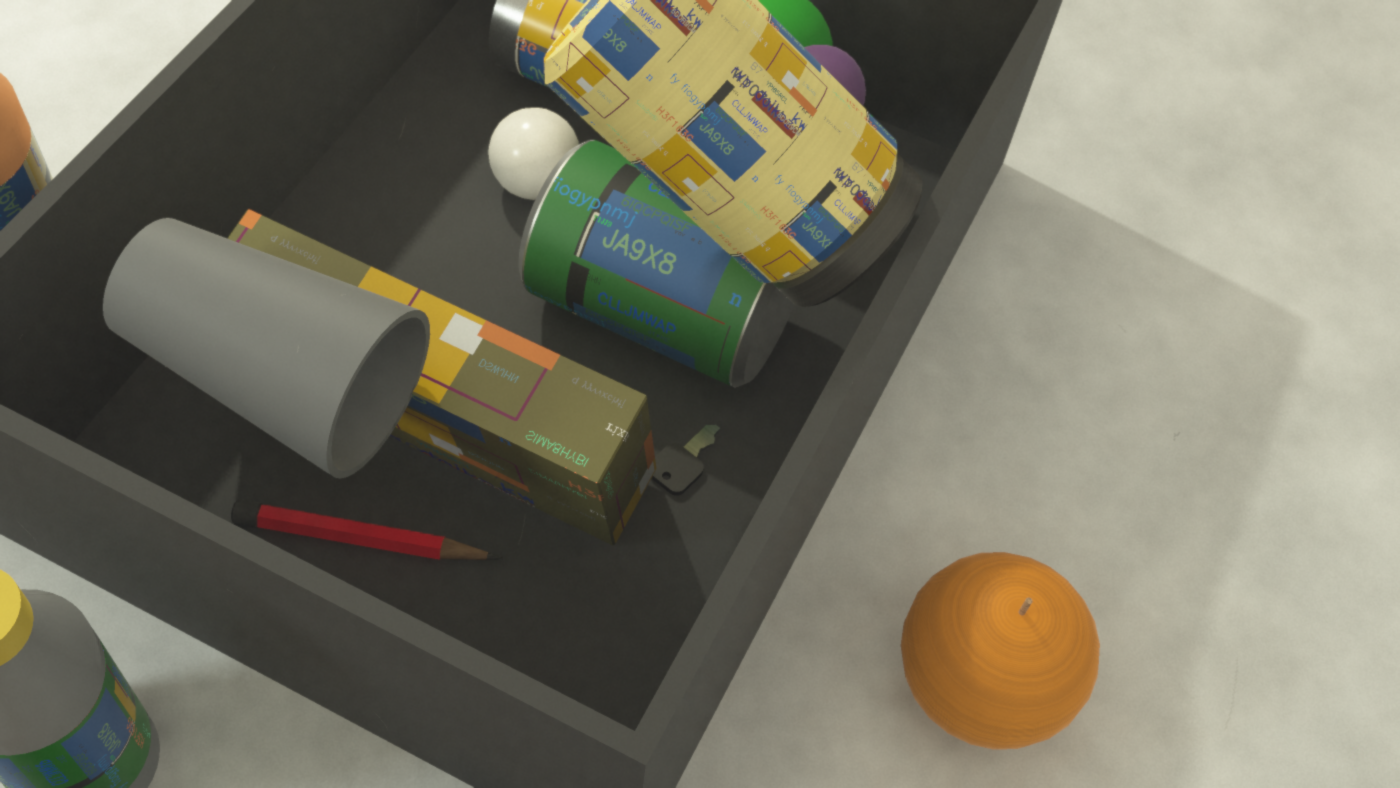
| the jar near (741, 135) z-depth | 54.6 cm. |
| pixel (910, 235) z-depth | 58.3 cm. |
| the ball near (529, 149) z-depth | 69.5 cm. |
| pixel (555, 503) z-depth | 61.5 cm. |
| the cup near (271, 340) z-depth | 51.6 cm. |
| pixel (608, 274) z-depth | 63.7 cm. |
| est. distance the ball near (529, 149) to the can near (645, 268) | 10.3 cm. |
